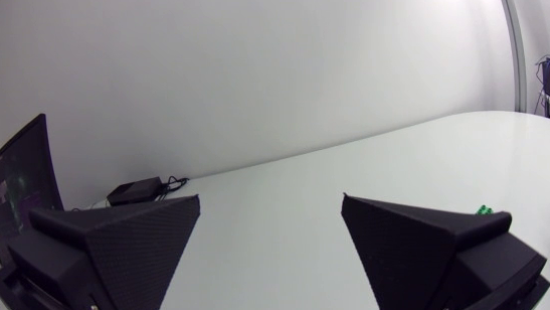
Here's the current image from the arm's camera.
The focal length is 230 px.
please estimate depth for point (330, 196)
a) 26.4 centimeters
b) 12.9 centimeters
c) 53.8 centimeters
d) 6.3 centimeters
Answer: c
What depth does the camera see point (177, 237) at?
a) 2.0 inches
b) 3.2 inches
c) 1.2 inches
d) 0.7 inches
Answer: b
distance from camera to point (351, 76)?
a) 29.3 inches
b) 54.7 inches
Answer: a
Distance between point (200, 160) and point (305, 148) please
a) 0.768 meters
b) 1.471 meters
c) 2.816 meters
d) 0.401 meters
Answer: d
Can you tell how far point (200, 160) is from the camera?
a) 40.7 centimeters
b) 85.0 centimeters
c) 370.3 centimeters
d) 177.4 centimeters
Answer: b
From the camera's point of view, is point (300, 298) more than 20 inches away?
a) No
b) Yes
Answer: a
